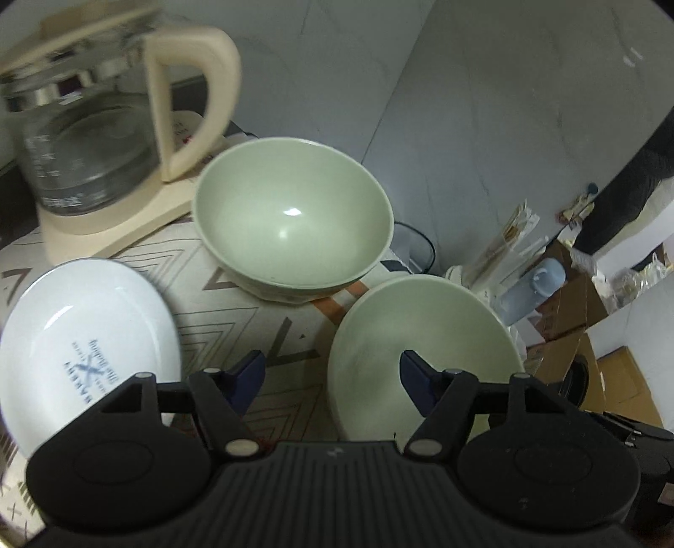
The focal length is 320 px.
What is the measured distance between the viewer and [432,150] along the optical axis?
0.753m

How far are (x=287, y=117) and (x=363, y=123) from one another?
0.952ft

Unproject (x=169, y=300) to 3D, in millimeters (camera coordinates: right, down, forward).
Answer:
(-129, 16, 223)

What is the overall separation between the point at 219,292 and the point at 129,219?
10.4cm

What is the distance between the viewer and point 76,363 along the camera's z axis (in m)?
0.170

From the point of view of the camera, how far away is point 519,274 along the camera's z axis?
587mm

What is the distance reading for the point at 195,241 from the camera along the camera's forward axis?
25.7 cm

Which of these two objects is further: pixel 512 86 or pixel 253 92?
pixel 512 86

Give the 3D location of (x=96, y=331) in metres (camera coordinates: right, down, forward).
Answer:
(-0.182, 0.038, 0.187)

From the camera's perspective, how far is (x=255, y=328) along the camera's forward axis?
23.1 cm

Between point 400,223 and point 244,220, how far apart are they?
30.12 inches

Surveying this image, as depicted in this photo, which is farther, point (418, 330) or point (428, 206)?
point (428, 206)

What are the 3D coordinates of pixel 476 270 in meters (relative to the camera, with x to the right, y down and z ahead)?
(0.304, -0.022, 0.621)

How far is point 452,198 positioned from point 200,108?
66.6 centimetres

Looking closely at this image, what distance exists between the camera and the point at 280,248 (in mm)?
274

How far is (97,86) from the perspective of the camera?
0.128 meters

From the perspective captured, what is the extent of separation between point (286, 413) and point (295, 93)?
538 millimetres

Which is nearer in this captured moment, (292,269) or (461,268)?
(292,269)

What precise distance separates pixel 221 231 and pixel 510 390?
8.70 inches

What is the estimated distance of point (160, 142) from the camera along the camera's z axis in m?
0.209

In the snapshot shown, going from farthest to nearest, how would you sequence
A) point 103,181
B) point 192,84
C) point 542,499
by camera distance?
1. point 192,84
2. point 103,181
3. point 542,499

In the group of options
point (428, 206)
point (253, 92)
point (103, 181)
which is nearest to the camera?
point (103, 181)

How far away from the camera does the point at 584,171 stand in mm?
490
